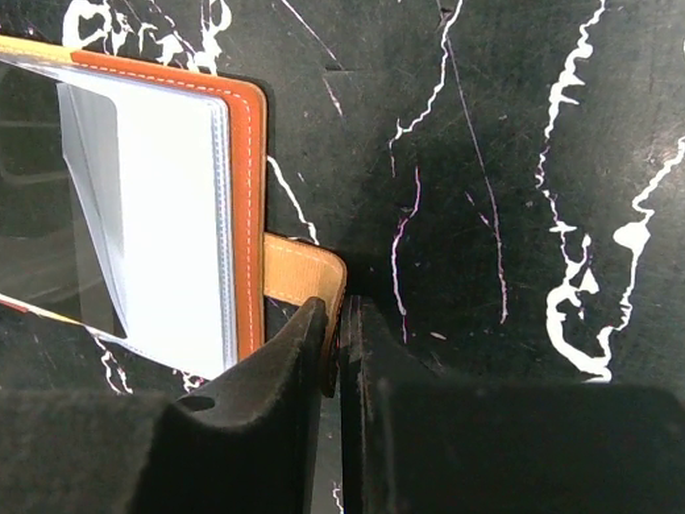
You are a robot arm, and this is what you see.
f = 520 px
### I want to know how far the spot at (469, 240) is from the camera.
13 centimeters

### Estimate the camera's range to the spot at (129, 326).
18 centimeters

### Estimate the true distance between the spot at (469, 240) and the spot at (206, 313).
8 centimeters

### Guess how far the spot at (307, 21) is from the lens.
12 centimeters

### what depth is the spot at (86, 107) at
14 centimeters

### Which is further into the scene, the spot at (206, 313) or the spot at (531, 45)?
The spot at (206, 313)

